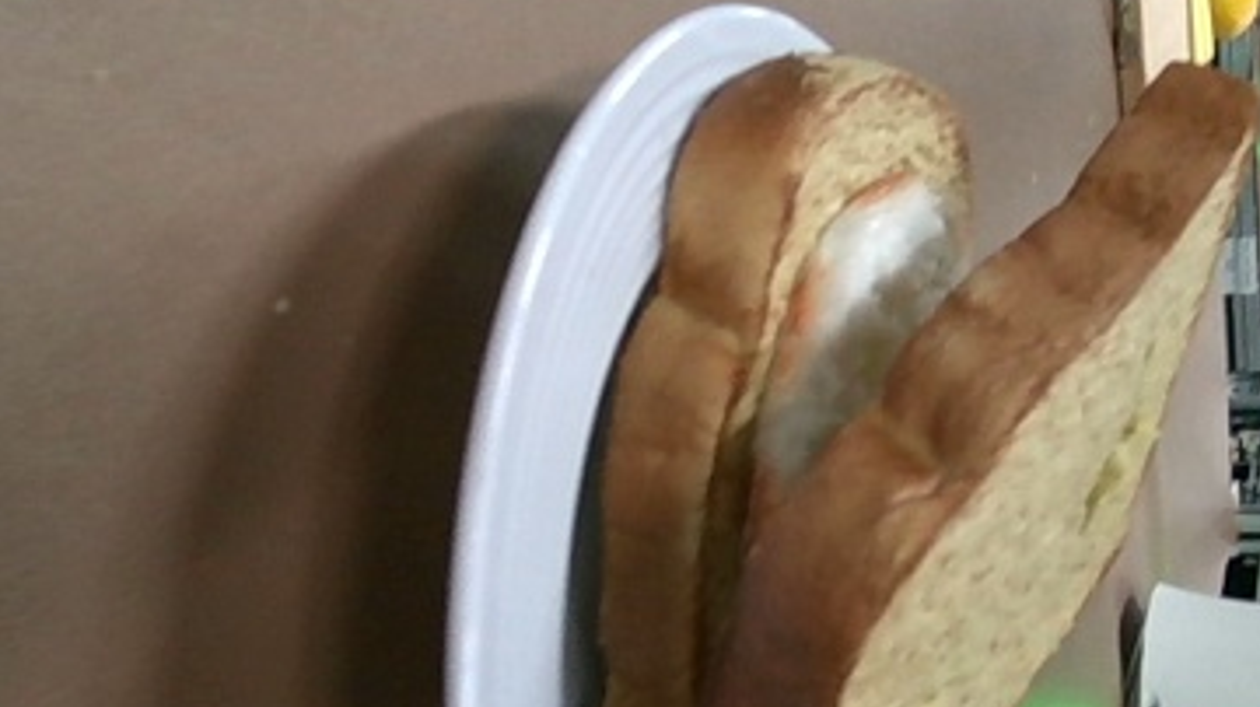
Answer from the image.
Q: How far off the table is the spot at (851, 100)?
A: ~52 mm.
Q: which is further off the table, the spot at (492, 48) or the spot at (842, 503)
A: The spot at (842, 503).
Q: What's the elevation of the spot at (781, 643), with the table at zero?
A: ~56 mm.
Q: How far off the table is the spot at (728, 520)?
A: ~36 mm.
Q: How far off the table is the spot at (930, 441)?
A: ~71 mm.
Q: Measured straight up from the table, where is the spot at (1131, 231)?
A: ~92 mm.
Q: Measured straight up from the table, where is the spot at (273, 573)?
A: ~0 mm.
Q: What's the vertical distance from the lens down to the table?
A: ~123 mm.
